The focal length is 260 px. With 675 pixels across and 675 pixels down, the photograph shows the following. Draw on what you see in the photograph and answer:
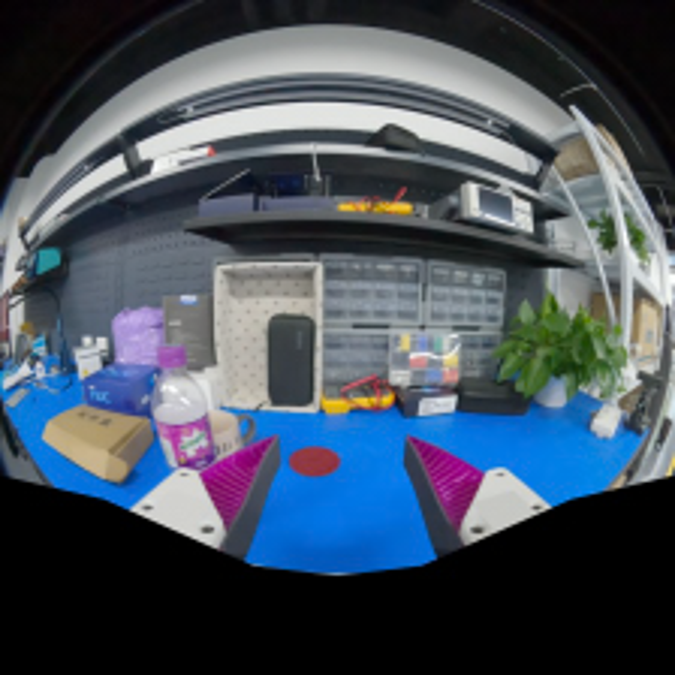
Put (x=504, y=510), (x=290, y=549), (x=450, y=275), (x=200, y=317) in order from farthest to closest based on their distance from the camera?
(x=450, y=275)
(x=200, y=317)
(x=290, y=549)
(x=504, y=510)

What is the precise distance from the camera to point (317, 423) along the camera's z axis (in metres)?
0.560

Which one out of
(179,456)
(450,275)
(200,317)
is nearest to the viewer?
(179,456)

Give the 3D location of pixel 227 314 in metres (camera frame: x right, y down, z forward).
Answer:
(-0.276, -0.054, 0.615)

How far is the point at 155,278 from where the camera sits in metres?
0.786

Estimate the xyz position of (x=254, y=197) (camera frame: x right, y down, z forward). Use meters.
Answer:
(-0.200, -0.332, 0.544)

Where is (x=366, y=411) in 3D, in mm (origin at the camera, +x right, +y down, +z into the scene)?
(67, 183, 626)

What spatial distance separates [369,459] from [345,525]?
165 millimetres

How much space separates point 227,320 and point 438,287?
557mm

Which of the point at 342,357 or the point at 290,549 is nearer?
the point at 290,549

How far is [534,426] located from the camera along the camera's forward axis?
47.4cm

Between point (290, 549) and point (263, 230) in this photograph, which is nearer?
point (290, 549)

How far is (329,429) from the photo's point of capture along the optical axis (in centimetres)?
53.5

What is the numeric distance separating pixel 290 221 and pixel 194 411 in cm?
44.6

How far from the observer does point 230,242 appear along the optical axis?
2.479 feet

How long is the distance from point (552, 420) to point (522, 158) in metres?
1.076

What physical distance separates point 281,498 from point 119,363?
60.9cm

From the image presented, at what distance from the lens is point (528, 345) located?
551 millimetres

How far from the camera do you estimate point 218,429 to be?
40.5cm

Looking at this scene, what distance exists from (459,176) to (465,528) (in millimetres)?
823

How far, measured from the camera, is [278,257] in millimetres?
664

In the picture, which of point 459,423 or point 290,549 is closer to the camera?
point 290,549

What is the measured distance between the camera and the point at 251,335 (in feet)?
2.138
